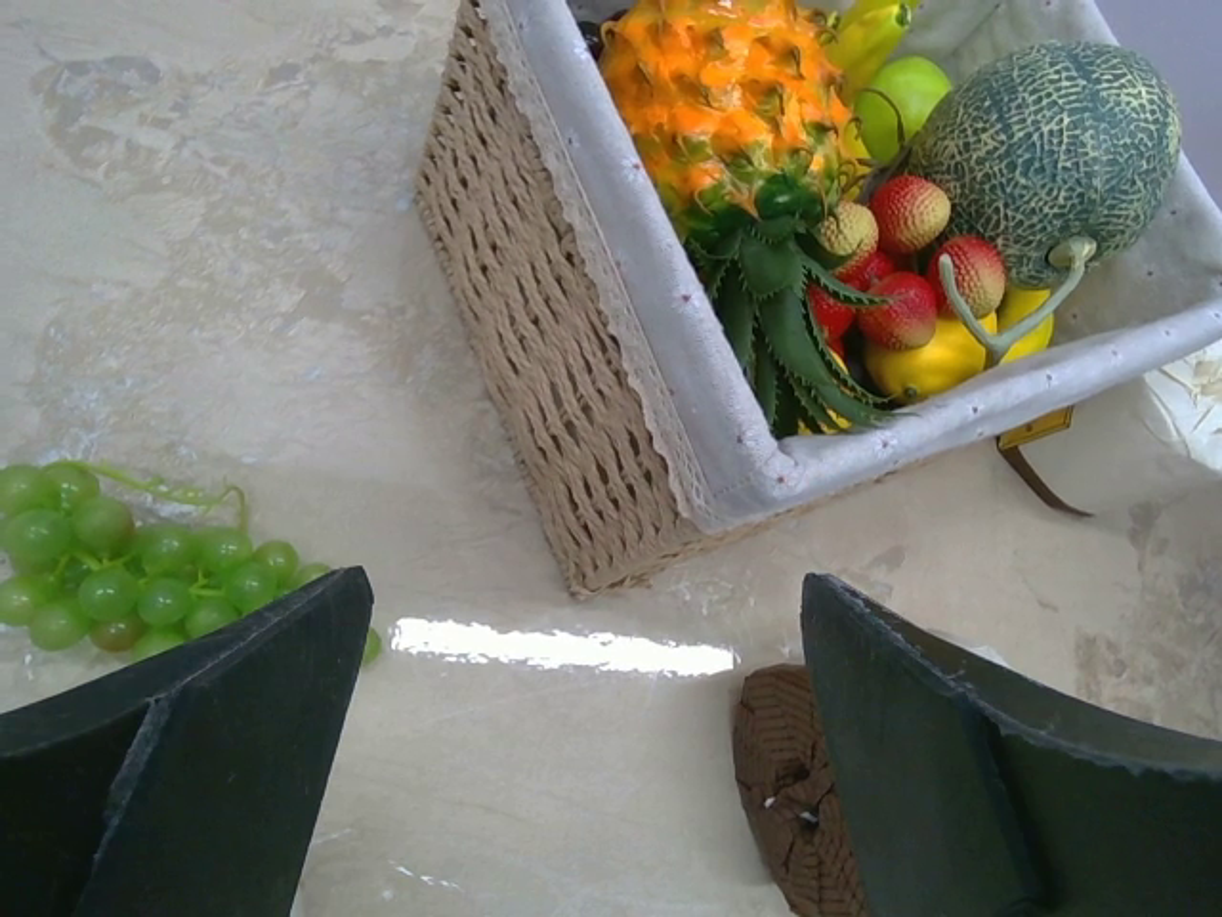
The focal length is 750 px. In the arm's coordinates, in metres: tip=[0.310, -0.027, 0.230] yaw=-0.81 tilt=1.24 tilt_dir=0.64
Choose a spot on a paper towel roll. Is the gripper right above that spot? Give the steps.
Paper towel roll: at (1142, 440)
Spot straight below the gripper: (429, 683)
Error right in the picture ≈ 0.397 m
Error up in the picture ≈ 0.147 m
Picture right, in the arm's axes = (cos(yaw), sin(yaw)) = (cos(-0.81), sin(-0.81)) = (0.689, -0.724)
Picture up, in the arm's axes = (-sin(yaw), cos(yaw)) = (0.724, 0.689)
Move = error right × picture right + error up × picture up = 0.397 × (0.689, -0.724) + 0.147 × (0.724, 0.689) = (0.380, -0.186) m
New position = tip + move = (0.310, -0.027) + (0.380, -0.186) = (0.690, -0.213) m
Distance to move = √(0.380² + (-0.186)²) = 0.423 m
Lined up (within 0.02 m)? 0.423 ≥ 0.02, so no
